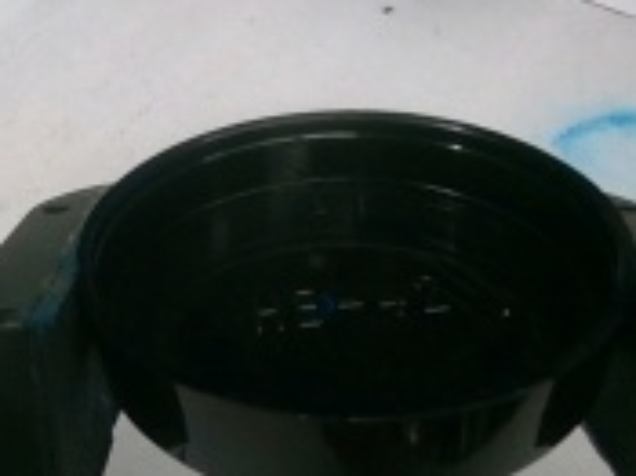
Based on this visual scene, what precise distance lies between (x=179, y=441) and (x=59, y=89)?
14.7cm

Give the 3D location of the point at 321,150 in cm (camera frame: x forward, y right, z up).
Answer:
(10.8, 0.0, 1.2)

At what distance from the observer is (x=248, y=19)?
21.1 cm

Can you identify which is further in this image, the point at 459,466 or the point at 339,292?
the point at 339,292

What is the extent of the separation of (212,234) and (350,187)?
2.0cm

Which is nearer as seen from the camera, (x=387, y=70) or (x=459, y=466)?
(x=459, y=466)

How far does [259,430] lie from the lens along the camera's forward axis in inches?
2.77

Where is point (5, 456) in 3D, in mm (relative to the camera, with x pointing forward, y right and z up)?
(75, -31, -21)

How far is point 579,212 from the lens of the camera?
0.326 ft

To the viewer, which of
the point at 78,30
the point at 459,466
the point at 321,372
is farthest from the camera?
the point at 78,30

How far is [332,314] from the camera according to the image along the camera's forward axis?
102 mm

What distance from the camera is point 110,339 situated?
0.079m

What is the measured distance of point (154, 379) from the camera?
0.245 ft

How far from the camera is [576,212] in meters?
0.100

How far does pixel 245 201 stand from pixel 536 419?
4.9cm

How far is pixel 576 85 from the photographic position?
0.188 meters

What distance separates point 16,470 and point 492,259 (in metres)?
0.064

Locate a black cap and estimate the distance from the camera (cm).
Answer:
[354, 321], 10.2 cm
